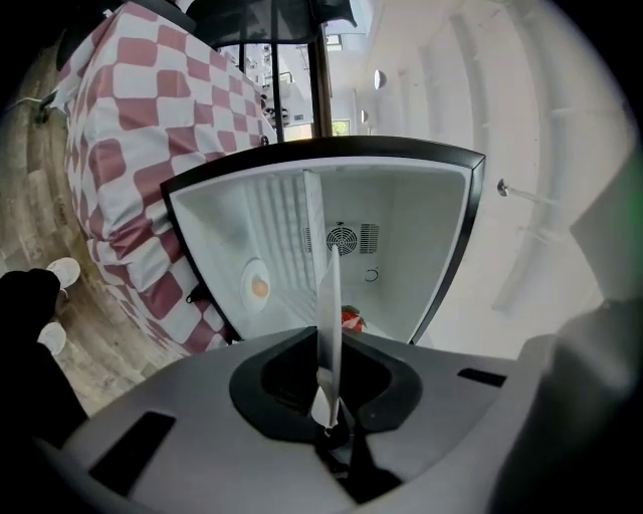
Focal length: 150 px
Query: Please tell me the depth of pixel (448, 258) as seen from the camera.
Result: 174 millimeters.
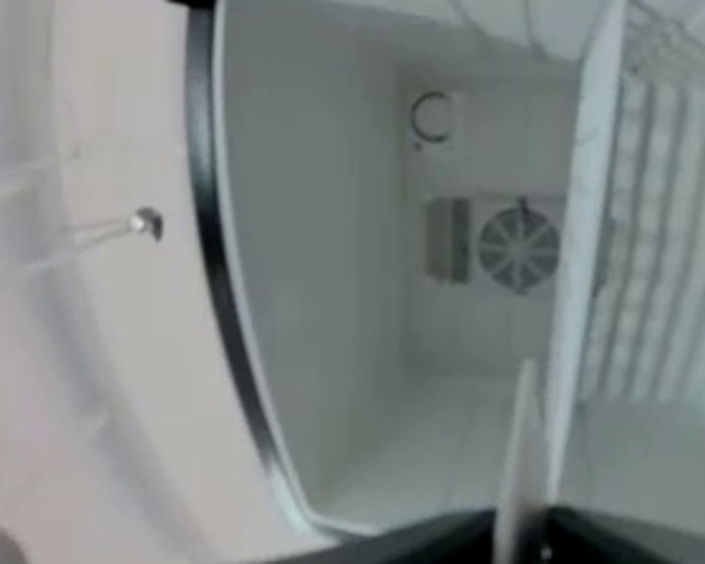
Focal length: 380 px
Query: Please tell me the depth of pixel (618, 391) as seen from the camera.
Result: 343 millimeters.
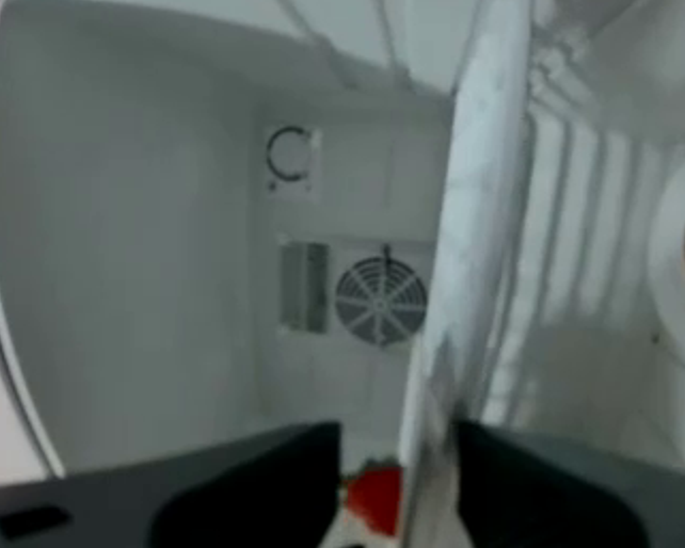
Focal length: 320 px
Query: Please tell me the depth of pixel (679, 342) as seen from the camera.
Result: 166 millimeters.
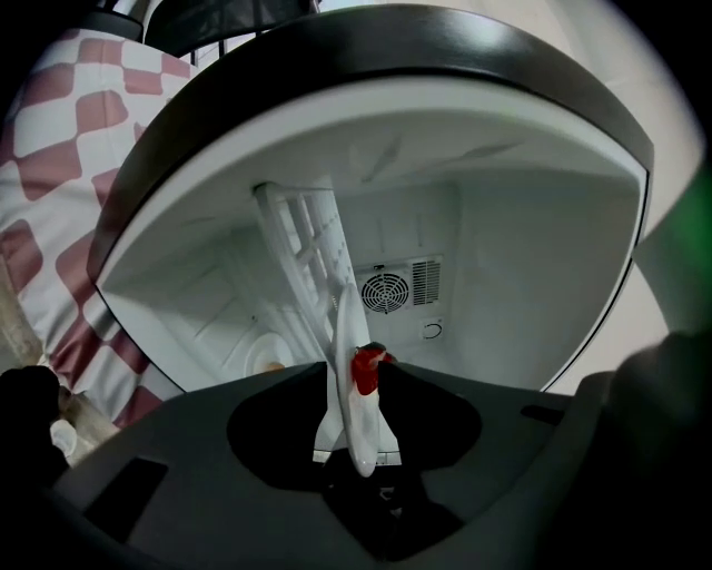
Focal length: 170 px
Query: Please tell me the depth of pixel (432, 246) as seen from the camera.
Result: 240 millimeters.
